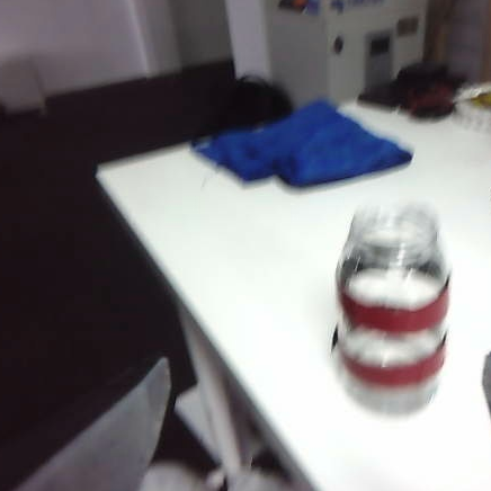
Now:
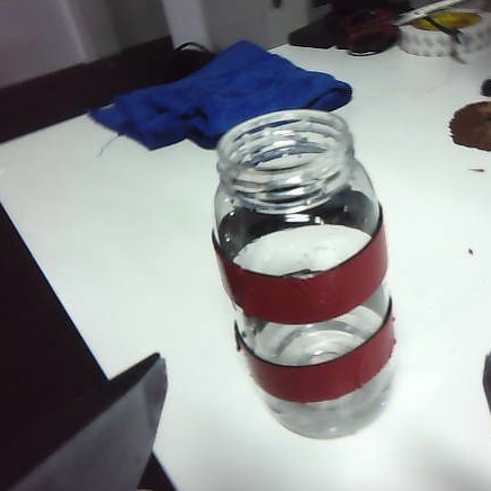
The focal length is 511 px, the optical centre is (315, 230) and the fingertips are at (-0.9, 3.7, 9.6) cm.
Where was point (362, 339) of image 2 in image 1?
[423, 355]
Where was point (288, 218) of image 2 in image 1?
[389, 269]
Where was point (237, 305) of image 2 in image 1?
[345, 319]
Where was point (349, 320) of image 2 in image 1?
[418, 341]
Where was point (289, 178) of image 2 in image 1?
[395, 244]
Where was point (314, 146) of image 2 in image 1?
[413, 227]
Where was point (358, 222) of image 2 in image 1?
[432, 279]
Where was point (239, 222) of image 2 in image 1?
[356, 265]
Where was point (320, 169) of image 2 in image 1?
[414, 242]
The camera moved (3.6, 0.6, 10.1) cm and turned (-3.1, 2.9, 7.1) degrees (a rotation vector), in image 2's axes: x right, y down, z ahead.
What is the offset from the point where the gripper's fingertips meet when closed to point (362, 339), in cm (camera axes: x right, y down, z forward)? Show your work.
Same point in image 1: (423, 355)
Lens distortion: small
Without the rotation = (423, 355) rotated by (3.1, -2.9, -7.1) degrees = (408, 313)
Shift in x = 408 - 362 = 46 px
Pixels from centre = 408 - 315 = 93 px
Depth = (focal length * move right - pixels from centre * move ahead) / shift = (511 * 3.6 - 93 * 10.1) / 46 = (1839.6 - 939.3) / 46 = 900.3 / 46 = 19.6 cm
Right of the camera = (x - centre x) * depth / focal length = (362 - 315) * 19.6 / 511 = 1.8 cm
Down from the camera = (y - centre y) * depth / focal length = (339 - 230) * 19.6 / 511 = 4.2 cm
Offset = (right, down, depth) - fingertips = (1.8, 4.2, 19.6) - (-0.9, 3.7, 9.6) = (2.7, 0.5, 10.0) cm
Would the fingertips close on that exact spot? no
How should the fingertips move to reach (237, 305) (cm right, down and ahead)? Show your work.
Same point in image 1: (345, 319)
Lens distortion: small
Without the rotation = (345, 319) rotated by (3.1, -2.9, -7.1) degrees = (328, 288)
Shift in x = 328 - 237 = 91 px
Pixels from centre = 328 - 315 = 13 px
Depth = (focal length * move right - pixels from centre * move ahead) / shift = (511 * 3.6 - 13 * 10.1) / 91 = (1839.6 - 131.3) / 91 = 1708.3 / 91 = 18.8 cm
Right of the camera = (x - centre x) * depth / focal length = (237 - 315) * 18.8 / 511 = -2.9 cm
Down from the camera = (y - centre y) * depth / focal length = (305 - 230) * 18.8 / 511 = 2.8 cm
Offset = (right, down, depth) - fingertips = (-2.9, 2.8, 18.8) - (-0.9, 3.7, 9.6) = (-2.0, -0.9, 9.2) cm
Would the fingertips close on that exact spot? no
